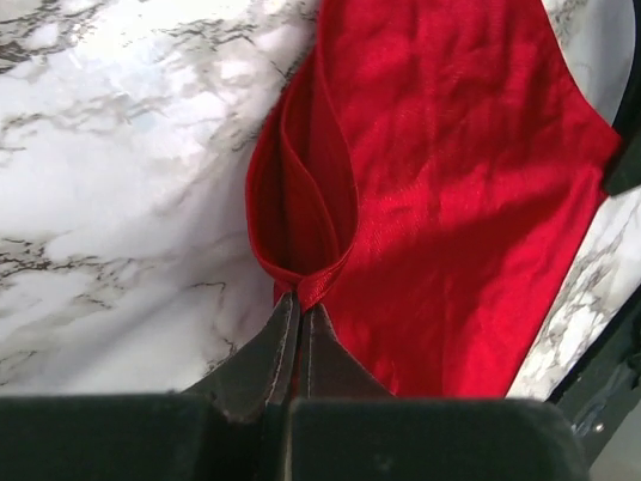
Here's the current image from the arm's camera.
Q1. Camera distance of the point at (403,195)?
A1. About 22.9 cm from the camera.

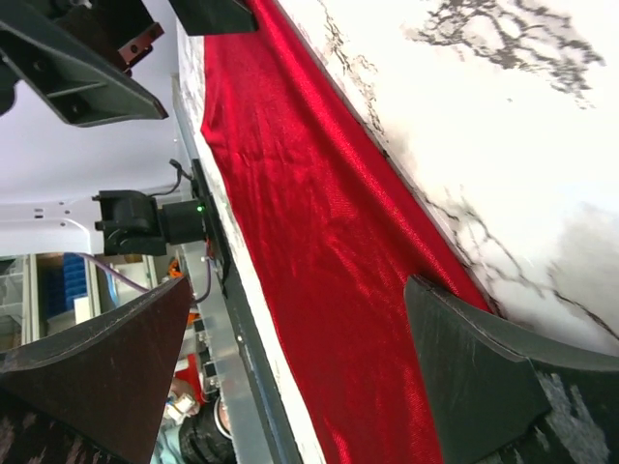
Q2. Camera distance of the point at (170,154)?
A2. About 82.2 cm from the camera.

